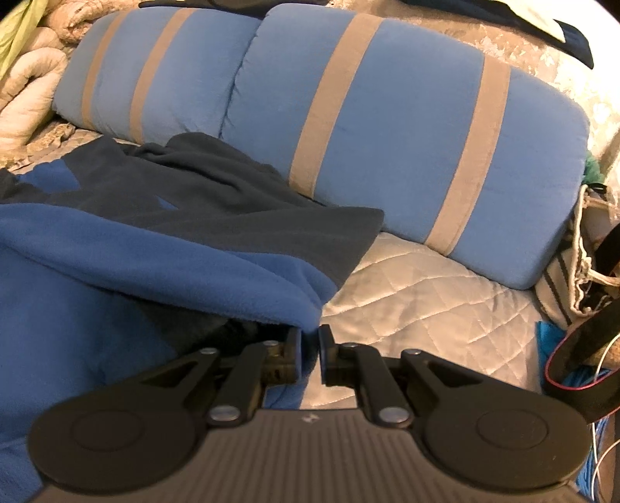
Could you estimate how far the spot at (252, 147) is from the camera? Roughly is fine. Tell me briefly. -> Around 17 inches.
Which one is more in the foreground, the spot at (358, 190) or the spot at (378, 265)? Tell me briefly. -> It looks like the spot at (378, 265) is nearer.
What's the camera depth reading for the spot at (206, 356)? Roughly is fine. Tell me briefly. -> Somewhere near 3 inches.
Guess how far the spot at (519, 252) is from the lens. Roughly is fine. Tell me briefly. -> Roughly 13 inches from the viewpoint.
